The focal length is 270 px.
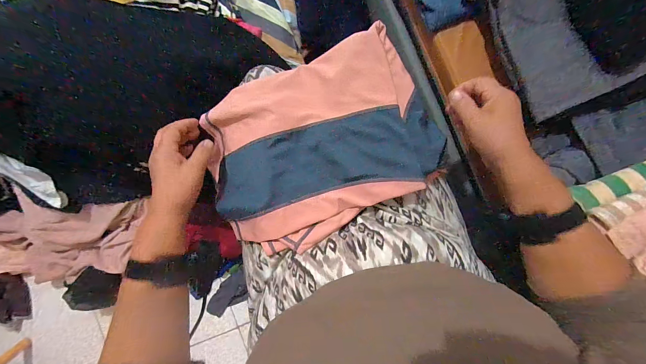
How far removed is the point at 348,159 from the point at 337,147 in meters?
0.024

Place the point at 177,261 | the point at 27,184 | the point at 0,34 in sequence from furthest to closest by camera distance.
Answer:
the point at 27,184 → the point at 0,34 → the point at 177,261

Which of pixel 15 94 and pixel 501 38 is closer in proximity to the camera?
pixel 501 38

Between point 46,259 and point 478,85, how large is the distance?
3.578 ft

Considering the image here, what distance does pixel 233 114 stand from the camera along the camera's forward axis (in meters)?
0.399

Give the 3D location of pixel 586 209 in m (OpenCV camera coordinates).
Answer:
(0.355, 0.037, 0.366)

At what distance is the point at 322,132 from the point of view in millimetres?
389

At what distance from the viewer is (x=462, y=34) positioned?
45.7cm

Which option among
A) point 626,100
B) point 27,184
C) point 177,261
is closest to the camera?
point 177,261

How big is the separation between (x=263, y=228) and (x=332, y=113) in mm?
187

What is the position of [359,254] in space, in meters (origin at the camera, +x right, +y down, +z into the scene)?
(0.044, 0.087, 0.324)

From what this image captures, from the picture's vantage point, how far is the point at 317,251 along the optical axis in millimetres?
346

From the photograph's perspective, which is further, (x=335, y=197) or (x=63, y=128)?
(x=63, y=128)

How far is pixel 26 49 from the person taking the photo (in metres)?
0.492

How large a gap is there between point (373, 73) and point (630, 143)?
36.1 cm

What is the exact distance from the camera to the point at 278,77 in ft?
1.334

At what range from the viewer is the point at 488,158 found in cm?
31.7

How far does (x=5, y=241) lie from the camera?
0.779 meters

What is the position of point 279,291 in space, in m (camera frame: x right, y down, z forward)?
(-0.055, 0.138, 0.342)

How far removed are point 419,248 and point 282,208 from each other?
18.4 cm

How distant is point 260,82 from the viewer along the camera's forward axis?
0.407 metres

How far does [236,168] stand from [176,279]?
161 millimetres

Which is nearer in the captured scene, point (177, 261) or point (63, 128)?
point (177, 261)
